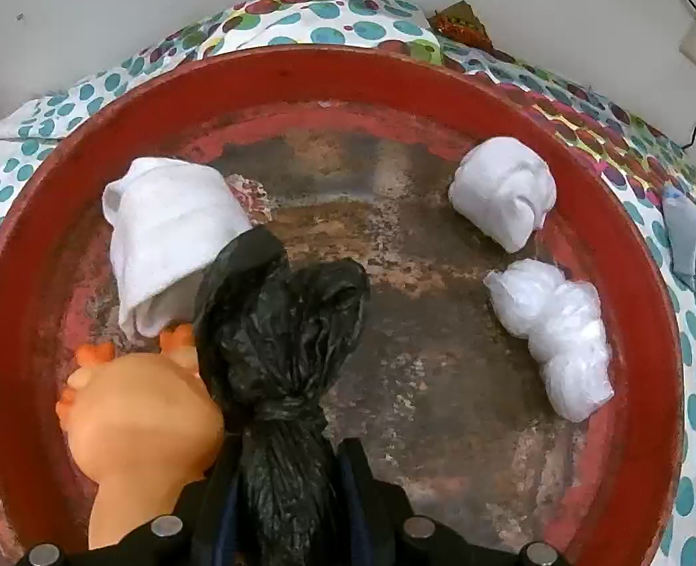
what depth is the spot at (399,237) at I'd estimate 20cm.
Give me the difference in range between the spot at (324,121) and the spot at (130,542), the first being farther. 17cm, approximately.
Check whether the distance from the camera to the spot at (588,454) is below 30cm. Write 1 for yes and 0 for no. 1
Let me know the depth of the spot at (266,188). 20cm, roughly.
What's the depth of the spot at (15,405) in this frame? Roughly 11cm.
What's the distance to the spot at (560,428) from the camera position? I'd estimate 17cm.
